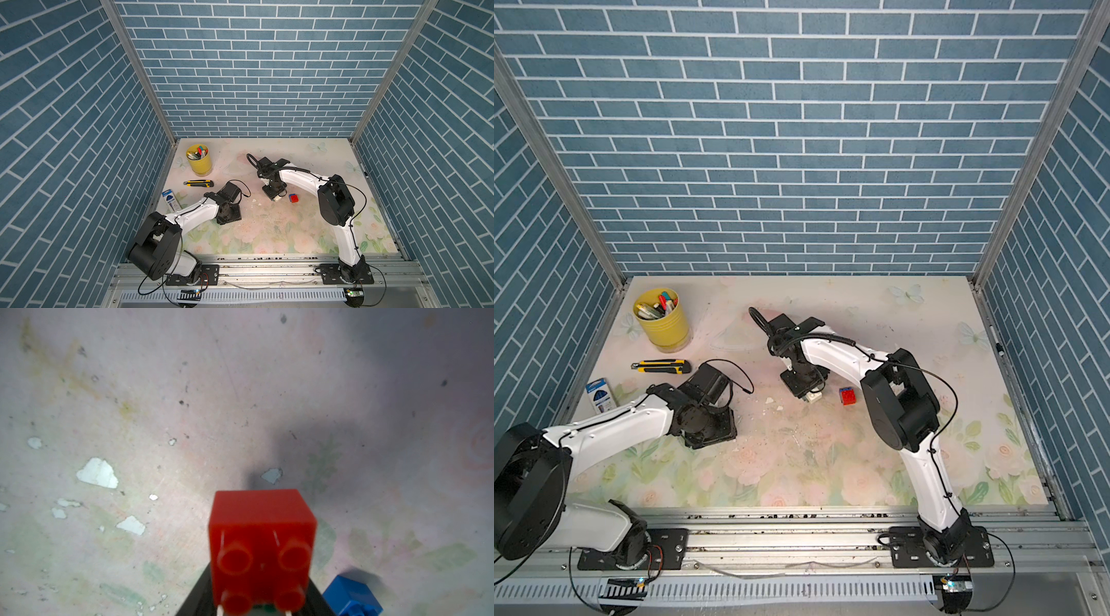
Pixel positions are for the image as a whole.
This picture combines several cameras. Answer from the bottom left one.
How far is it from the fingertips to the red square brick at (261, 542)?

1.8 inches.

